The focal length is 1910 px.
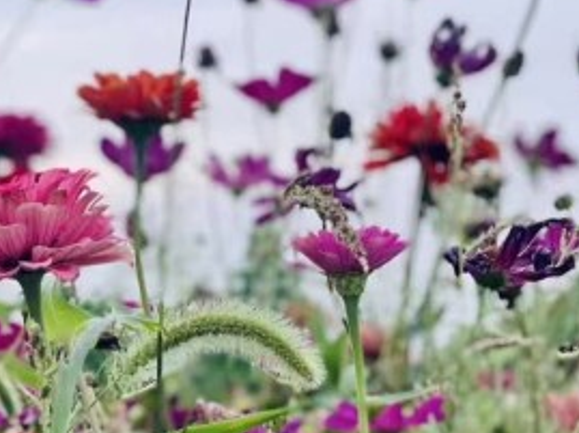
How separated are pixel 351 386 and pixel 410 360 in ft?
2.04

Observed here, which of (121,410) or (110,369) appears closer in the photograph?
(110,369)

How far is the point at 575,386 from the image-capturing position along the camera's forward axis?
2829 mm

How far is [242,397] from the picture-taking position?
2827 millimetres

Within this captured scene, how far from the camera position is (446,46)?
6.03ft

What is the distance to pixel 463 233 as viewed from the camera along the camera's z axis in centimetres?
210

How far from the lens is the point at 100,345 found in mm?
1284

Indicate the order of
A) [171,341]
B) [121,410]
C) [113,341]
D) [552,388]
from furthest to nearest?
[552,388] > [121,410] > [113,341] > [171,341]

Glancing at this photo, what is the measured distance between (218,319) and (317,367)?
54mm

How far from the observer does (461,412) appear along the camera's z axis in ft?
8.55

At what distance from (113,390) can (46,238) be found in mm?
85

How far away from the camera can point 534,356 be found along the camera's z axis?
76.0 inches

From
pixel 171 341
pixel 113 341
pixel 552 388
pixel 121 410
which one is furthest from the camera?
pixel 552 388

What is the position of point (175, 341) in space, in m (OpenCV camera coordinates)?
(-0.06, 0.06, 0.92)

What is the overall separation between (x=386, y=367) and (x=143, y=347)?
142 centimetres

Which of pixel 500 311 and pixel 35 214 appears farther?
pixel 500 311

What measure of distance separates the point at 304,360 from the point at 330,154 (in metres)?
1.15

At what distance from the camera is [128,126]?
5.09 ft

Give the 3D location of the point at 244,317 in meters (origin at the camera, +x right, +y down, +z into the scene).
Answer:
(-0.02, 0.05, 0.93)

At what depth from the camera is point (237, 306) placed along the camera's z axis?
0.94 metres

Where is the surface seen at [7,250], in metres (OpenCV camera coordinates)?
(-0.14, 0.02, 0.93)

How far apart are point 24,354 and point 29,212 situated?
443 millimetres

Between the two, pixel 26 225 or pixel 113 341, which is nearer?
pixel 26 225
